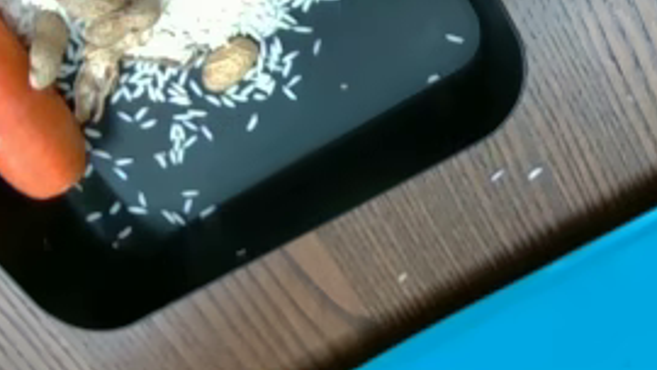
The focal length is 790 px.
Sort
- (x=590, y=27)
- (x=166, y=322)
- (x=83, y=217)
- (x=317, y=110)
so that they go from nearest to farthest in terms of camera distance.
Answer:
(x=590, y=27), (x=317, y=110), (x=83, y=217), (x=166, y=322)

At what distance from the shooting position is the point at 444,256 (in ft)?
1.007

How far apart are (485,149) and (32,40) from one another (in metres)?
0.159

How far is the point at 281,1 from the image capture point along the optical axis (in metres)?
0.264

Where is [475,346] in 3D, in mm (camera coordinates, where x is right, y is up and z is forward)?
(61, -67, 322)

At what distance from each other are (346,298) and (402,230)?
0.127ft

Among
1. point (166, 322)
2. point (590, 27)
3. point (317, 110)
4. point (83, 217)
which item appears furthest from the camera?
point (166, 322)

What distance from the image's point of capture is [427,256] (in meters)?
0.308

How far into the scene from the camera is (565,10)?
0.260 meters

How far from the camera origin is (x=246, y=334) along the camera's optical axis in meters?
0.332

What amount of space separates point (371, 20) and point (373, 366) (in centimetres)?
13.8

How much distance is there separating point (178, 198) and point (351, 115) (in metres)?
0.074

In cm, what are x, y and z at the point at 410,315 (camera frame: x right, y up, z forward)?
(3.4, -5.3, 32.1)

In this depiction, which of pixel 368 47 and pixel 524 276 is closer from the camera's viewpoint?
pixel 368 47

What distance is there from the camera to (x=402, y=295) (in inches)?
12.48

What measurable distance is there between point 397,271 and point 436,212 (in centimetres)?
3.0

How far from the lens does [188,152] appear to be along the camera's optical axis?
0.965ft

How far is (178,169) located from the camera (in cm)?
29.8

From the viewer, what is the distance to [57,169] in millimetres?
275

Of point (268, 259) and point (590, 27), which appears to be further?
point (268, 259)

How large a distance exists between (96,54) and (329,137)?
0.084m

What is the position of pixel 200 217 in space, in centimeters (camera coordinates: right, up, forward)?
(-4.8, -1.2, 30.6)

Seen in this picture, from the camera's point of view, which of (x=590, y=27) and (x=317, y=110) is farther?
(x=317, y=110)
